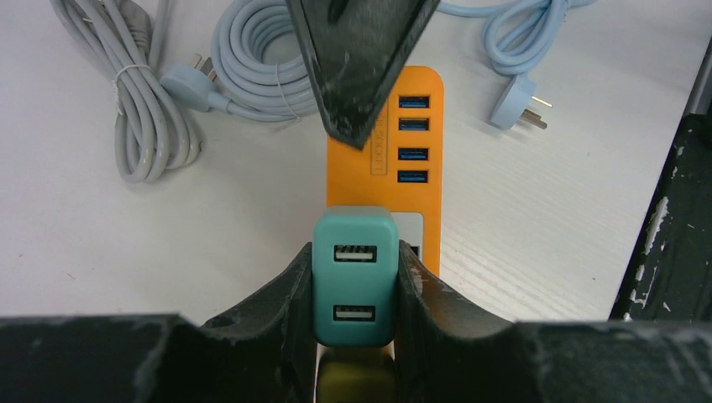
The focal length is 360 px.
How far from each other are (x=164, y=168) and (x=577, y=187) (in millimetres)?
289

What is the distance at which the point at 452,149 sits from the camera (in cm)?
26.8

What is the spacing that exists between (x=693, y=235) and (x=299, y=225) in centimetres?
27.4

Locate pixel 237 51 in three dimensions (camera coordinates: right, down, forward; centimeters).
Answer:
(-8.5, -10.4, 24.8)

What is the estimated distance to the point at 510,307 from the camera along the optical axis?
237 mm

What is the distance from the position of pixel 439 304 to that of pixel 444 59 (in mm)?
254

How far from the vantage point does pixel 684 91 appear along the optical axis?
0.283m

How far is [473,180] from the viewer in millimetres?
261

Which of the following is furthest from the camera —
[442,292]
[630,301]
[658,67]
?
[658,67]

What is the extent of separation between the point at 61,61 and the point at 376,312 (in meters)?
0.337

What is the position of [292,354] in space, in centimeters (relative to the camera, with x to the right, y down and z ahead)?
(-1.3, 2.9, 6.8)

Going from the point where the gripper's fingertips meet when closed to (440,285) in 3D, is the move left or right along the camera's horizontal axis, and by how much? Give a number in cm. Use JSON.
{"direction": "right", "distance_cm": 2.3}

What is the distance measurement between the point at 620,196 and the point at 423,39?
19.0 centimetres

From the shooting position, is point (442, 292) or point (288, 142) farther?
point (288, 142)

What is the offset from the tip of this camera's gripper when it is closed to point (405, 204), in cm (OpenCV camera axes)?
(2.0, -1.8, 0.1)

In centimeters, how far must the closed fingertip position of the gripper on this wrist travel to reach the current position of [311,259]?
3.6

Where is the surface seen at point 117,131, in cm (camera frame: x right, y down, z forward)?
(-17.3, -5.1, 25.5)

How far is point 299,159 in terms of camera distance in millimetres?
266

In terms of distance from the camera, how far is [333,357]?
0.113m

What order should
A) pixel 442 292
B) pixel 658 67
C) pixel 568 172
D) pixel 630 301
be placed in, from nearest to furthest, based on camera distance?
pixel 442 292 → pixel 630 301 → pixel 568 172 → pixel 658 67

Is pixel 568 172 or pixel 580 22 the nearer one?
pixel 568 172

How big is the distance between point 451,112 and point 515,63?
0.058 meters

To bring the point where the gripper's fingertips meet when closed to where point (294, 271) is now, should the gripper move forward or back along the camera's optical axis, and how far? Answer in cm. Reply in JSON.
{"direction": "back", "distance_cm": 4.1}

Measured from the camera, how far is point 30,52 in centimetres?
29.1

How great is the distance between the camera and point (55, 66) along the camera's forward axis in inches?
11.30

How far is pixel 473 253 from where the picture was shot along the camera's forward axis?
0.247m

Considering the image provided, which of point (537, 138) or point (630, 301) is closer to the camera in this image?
point (630, 301)
